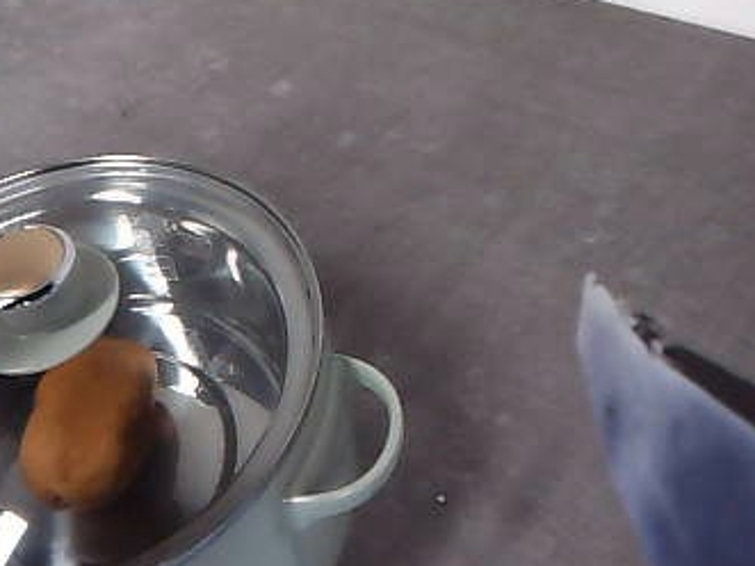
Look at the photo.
Question: Please identify which of the lid at <153, 254> and the potato is closest to the gripper fingertips.
Answer: potato

